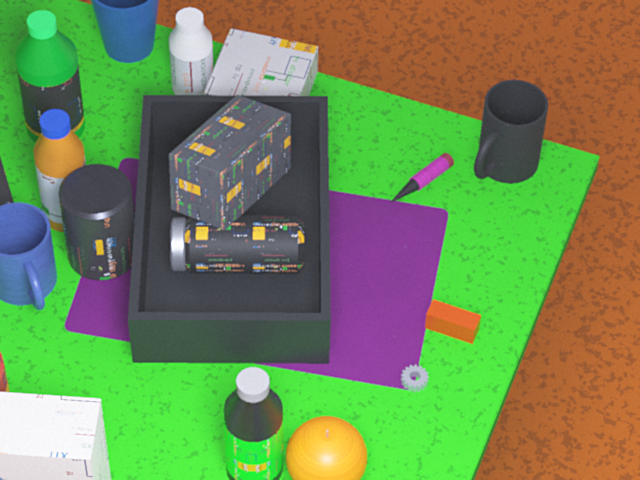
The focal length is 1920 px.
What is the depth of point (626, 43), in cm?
323.1
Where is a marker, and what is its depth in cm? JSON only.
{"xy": [426, 175], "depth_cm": 209.5}
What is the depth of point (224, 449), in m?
1.89
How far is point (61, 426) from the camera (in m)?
1.71
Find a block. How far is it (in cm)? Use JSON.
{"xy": [452, 321], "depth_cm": 196.3}
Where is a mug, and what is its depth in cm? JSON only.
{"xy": [31, 267], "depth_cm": 193.8}
